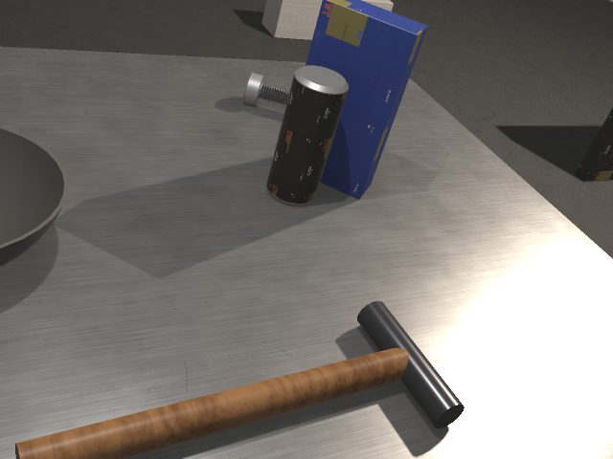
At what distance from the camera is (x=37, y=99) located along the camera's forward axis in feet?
2.364

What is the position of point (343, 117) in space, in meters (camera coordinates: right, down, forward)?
(0.038, -0.116, 0.679)

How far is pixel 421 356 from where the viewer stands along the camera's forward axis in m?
0.509

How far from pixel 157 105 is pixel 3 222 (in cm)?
28.2

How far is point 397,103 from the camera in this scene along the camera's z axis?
2.203 feet

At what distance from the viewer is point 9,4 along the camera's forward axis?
95.76 inches

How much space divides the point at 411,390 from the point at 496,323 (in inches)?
5.85

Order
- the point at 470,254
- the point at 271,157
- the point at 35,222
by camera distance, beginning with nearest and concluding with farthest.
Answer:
1. the point at 35,222
2. the point at 470,254
3. the point at 271,157

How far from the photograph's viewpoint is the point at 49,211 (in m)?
0.522

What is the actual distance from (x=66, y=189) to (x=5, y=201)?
0.080 metres

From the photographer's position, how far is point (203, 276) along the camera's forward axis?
55.9 centimetres

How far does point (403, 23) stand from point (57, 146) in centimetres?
36.0

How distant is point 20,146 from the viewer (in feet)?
1.824

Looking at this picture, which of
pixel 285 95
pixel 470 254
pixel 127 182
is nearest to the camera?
pixel 127 182

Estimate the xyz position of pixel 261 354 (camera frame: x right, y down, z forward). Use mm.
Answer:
(-34, 96, 505)

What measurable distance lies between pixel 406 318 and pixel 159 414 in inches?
9.83

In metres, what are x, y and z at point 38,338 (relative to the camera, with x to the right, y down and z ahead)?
(-0.188, 0.077, 0.465)

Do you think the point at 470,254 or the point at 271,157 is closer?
the point at 470,254

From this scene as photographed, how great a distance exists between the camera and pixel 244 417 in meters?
0.434

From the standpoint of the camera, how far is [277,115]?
83.2cm

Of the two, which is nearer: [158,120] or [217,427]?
[217,427]

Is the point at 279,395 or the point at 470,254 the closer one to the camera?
the point at 279,395
